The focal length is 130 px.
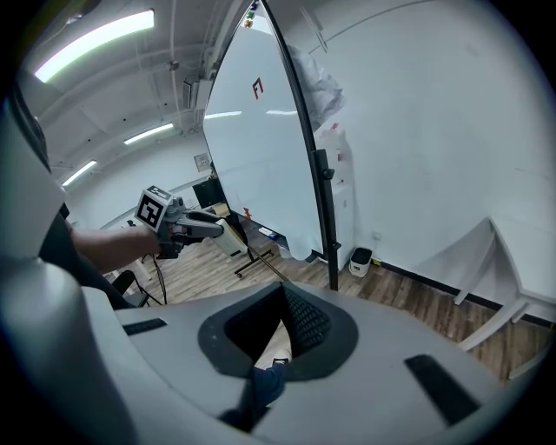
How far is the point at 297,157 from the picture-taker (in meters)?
0.331

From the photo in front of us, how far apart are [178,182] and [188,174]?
0.468m

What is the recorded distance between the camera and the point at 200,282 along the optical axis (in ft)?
5.450

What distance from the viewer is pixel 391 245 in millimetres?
994

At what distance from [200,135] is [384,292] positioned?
6.000m

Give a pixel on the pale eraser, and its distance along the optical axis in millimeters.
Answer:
[230,236], 300 millimeters

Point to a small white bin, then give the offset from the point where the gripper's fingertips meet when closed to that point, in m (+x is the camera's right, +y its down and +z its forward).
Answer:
(360, 260), offset (0.786, 0.349, 1.028)

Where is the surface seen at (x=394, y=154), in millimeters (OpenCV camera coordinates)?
(817, -466, 709)

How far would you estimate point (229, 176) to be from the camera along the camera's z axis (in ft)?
2.979

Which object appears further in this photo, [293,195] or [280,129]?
[293,195]

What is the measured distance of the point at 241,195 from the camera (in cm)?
85.2

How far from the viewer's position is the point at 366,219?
3.693ft

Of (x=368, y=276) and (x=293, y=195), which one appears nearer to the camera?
(x=293, y=195)

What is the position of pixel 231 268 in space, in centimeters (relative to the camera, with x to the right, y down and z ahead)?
(-72.8, 73.4, 179.2)

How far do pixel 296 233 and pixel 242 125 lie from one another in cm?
49.7

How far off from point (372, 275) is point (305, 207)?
1.250m

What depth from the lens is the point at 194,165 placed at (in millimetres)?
3909

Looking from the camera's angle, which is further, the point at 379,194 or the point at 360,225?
the point at 360,225

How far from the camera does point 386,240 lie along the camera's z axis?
102.5cm
